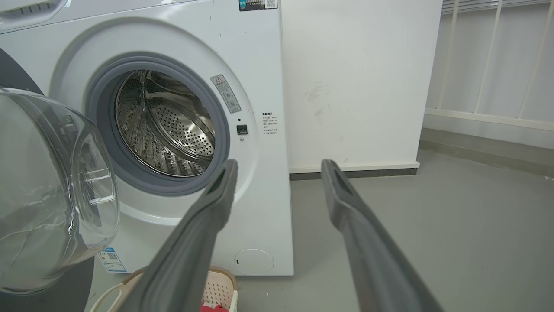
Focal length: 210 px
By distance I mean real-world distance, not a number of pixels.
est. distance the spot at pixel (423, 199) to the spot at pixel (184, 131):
1084 mm
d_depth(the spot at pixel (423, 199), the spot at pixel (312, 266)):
258 mm
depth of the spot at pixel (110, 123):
534 mm
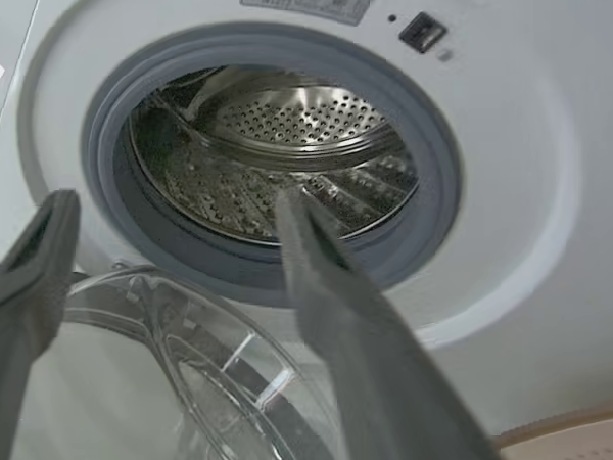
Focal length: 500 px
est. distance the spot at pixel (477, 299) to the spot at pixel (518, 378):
137 mm
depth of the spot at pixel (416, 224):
500 mm
